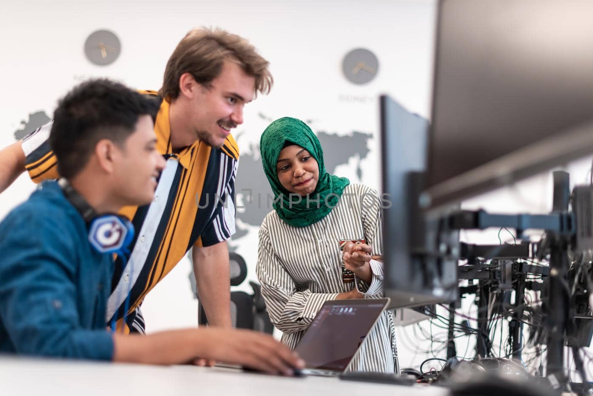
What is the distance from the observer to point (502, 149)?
38.4 inches

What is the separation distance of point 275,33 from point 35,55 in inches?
75.5

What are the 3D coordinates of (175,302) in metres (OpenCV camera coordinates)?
(-0.94, 0.82, 4.70)

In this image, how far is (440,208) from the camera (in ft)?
3.50

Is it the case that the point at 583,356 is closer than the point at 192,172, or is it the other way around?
the point at 583,356

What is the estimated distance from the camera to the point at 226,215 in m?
2.11

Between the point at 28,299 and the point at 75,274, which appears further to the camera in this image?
the point at 75,274

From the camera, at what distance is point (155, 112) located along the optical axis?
151 centimetres

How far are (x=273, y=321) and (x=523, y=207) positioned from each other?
1.25 m

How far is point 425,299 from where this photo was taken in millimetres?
1390

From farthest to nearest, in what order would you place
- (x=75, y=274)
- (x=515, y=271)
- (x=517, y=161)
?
1. (x=515, y=271)
2. (x=75, y=274)
3. (x=517, y=161)

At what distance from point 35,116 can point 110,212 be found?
3786mm

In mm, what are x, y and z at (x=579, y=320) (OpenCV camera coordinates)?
(985, 427, 2110)

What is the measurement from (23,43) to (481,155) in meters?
4.60

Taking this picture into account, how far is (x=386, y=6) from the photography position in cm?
514

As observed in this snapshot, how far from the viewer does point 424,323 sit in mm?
5084

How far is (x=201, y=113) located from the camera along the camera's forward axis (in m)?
1.87

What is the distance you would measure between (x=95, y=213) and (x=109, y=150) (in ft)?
0.50

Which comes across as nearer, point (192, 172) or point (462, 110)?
point (462, 110)

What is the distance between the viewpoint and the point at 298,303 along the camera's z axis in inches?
81.6

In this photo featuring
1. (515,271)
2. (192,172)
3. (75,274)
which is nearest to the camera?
(75,274)

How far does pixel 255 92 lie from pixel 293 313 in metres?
0.78

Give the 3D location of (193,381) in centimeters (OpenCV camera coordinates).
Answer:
(-16, 28, 93)
